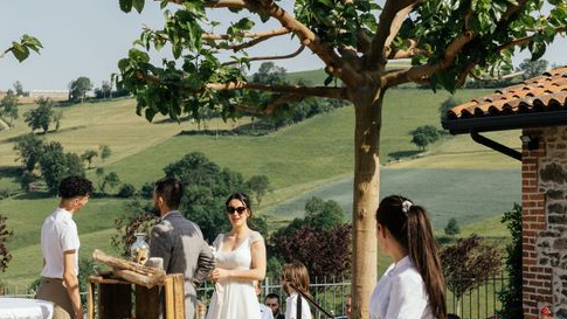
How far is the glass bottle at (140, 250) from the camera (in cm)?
685.2
